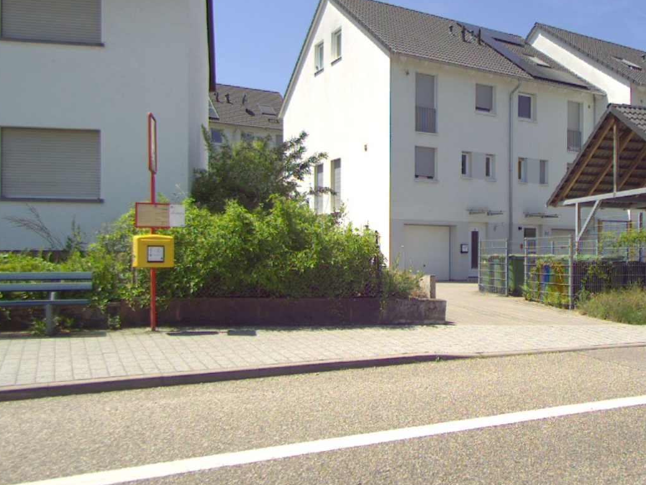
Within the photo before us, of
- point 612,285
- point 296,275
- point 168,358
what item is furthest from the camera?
point 612,285

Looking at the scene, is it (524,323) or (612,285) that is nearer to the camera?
(524,323)

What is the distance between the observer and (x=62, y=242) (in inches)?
469

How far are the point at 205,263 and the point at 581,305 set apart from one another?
7.57 meters

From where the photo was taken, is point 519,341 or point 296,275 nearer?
point 519,341

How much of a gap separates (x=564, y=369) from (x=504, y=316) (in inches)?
163

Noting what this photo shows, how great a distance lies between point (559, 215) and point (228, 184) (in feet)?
60.2

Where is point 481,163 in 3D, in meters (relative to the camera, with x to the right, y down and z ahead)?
(6.54, -3.13, 24.58)

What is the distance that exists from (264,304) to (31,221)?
5032 millimetres

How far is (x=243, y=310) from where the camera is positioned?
957cm

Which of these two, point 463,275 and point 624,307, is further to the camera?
point 463,275

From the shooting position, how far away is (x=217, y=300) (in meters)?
9.50

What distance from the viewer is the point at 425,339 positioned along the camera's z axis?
8.52 metres

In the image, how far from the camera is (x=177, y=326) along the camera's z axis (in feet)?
30.7

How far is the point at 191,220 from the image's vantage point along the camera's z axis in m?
9.90

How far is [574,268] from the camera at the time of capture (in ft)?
41.3

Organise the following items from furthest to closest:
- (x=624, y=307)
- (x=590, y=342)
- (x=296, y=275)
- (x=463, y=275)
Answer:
1. (x=463, y=275)
2. (x=624, y=307)
3. (x=296, y=275)
4. (x=590, y=342)

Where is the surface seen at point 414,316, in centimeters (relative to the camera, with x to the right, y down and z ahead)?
(151, 118, 995)

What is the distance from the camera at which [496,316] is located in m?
11.1

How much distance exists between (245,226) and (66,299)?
264 centimetres

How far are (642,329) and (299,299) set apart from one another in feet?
19.1

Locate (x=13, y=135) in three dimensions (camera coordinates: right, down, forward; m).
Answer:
(-5.59, -1.87, 12.07)

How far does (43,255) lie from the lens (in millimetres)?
9918
